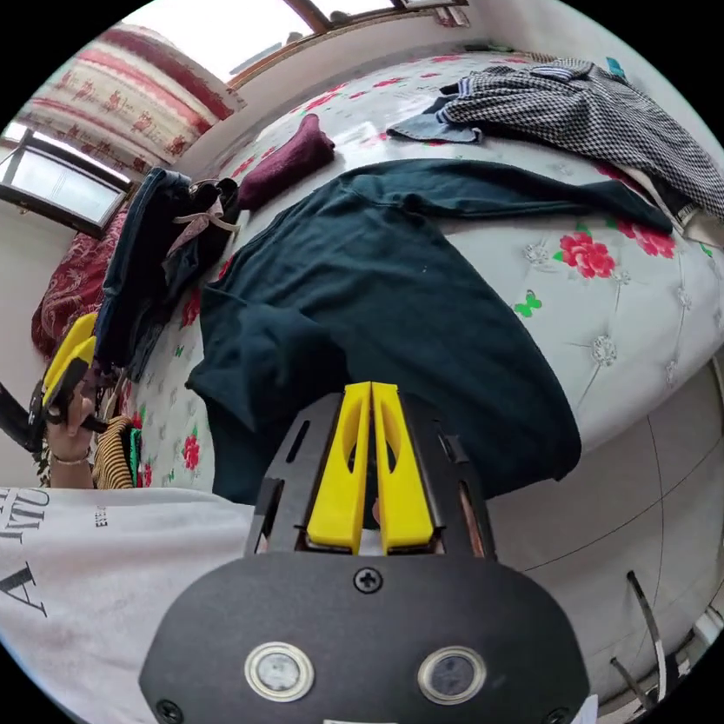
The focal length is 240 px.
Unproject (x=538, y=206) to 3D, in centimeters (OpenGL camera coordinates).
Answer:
(24.6, 22.8, -25.6)

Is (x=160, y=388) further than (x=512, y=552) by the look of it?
Yes

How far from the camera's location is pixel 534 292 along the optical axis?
24.6 cm

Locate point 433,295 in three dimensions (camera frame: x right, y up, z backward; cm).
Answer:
(8.8, 8.3, -29.4)

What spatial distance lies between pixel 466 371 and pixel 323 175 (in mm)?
582

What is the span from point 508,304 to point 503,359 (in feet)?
0.232

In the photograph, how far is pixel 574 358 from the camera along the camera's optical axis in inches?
8.03

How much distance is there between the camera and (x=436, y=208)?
1.015 ft

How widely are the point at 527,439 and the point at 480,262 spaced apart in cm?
22.1

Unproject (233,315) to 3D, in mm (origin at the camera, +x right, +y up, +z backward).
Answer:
(-259, 99, -455)

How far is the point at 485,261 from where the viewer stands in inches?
11.12

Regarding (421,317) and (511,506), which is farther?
(421,317)

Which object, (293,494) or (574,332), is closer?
(293,494)

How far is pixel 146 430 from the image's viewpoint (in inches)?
23.56

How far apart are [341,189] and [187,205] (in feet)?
1.420

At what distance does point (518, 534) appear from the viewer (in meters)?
0.180

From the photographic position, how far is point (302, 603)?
0.034 metres

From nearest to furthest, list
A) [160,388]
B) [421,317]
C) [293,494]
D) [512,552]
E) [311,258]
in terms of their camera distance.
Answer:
[293,494] → [512,552] → [421,317] → [311,258] → [160,388]

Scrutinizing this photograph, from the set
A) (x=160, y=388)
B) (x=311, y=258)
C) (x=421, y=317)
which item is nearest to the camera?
(x=421, y=317)

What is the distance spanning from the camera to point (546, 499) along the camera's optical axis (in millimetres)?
181

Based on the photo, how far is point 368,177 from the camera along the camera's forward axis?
16.19 inches

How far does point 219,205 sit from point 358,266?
569mm

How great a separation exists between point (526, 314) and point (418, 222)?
0.200m
